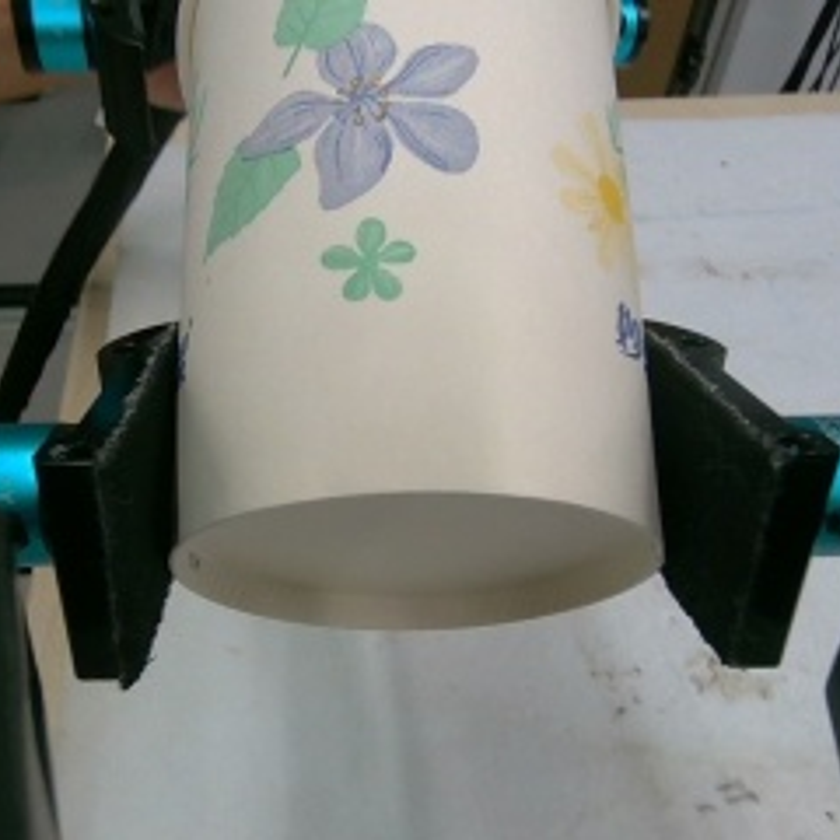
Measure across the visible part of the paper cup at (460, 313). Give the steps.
Physical size ≈ 5.4 cm
Endpoints: (187, 313), (638, 313)
Size in pixels = 638 - 187 = 451 px
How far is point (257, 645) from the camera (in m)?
0.211
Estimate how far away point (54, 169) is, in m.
1.989
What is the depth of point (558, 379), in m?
0.079
